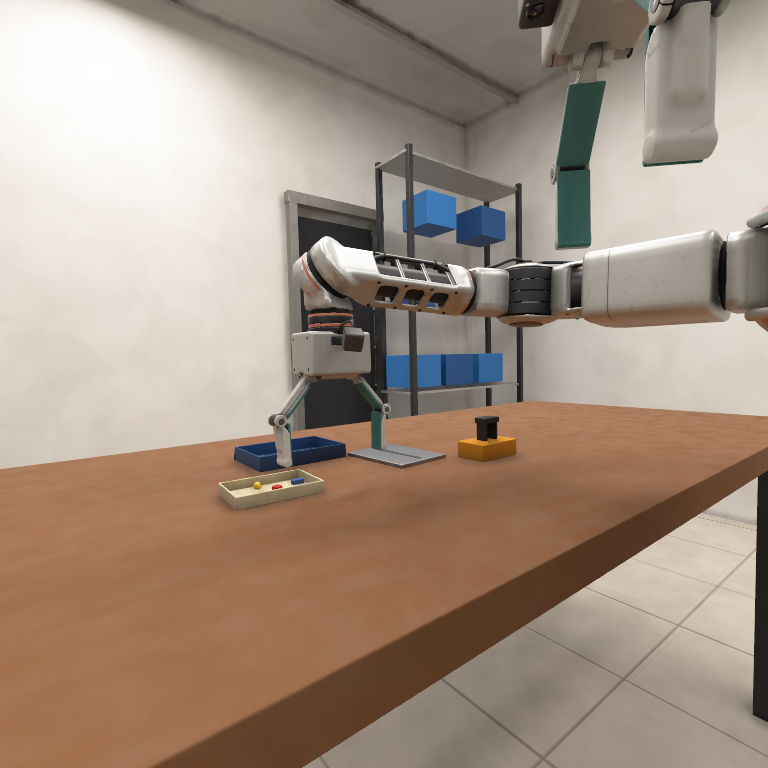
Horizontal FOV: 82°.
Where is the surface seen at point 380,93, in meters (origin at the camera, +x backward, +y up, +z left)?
(-3.648, 2.396, 0.029)

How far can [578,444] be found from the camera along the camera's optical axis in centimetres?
95.8

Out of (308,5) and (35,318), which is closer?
(35,318)

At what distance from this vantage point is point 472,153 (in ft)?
13.76

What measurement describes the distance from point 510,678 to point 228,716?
1505 mm

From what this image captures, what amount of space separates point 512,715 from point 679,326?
262.2cm

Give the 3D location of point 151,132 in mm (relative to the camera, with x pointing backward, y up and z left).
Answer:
(-2641, 1502, 1389)

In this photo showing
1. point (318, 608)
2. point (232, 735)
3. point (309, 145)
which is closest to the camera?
point (232, 735)

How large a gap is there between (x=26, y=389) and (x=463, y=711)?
99.42 inches

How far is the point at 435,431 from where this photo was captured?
1174 mm

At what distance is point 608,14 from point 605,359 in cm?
340.5

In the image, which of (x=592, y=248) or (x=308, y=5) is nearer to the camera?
(x=308, y=5)

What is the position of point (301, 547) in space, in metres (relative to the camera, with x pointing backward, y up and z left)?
(-0.463, -0.171, 0.086)

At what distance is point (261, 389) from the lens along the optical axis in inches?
122.12

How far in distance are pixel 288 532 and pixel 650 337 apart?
3.24 metres

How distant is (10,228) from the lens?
7.434 ft

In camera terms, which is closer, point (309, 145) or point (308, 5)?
point (308, 5)

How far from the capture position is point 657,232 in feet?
9.77

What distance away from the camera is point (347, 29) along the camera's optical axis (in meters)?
2.95

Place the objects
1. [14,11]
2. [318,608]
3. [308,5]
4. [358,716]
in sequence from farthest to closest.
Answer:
[308,5] > [14,11] > [318,608] > [358,716]

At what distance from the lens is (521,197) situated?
349.1 centimetres

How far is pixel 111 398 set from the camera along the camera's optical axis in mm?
2556

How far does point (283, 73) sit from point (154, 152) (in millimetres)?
1153
